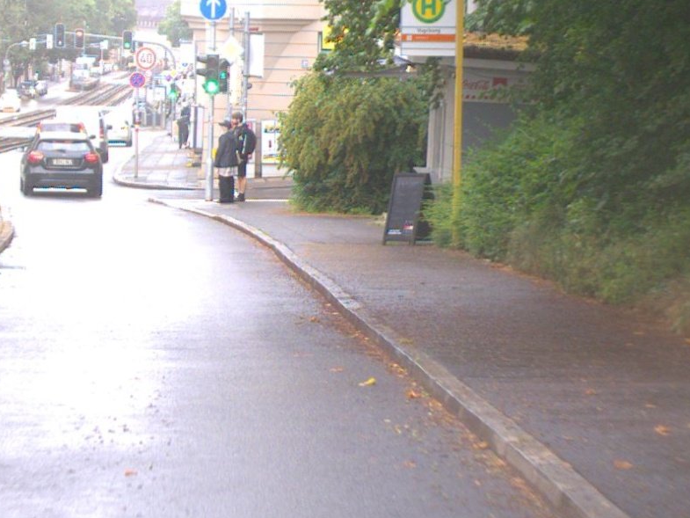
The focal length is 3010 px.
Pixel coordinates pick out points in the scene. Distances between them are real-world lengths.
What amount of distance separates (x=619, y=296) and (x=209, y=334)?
5190mm

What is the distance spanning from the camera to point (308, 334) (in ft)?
76.8

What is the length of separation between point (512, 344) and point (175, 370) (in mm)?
2744

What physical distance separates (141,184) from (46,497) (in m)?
54.7

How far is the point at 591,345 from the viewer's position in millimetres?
21183

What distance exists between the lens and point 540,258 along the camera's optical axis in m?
32.9

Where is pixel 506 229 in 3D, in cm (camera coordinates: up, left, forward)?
(35, -196, 3662)

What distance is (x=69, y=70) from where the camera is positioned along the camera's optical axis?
7591 centimetres

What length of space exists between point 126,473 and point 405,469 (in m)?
1.29

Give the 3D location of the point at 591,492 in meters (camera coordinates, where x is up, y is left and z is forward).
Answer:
(-0.94, -0.99, 12.24)

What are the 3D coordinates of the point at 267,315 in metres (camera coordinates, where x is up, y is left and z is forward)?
(-0.48, 0.67, 26.00)

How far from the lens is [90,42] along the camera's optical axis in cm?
7586

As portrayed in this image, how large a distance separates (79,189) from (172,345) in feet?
149

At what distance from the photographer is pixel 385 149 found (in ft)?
180

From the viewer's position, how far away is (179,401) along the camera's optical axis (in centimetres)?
1746

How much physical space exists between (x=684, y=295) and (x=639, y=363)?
4974mm

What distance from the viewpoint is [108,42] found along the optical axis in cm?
7605

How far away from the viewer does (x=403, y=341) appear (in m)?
22.2
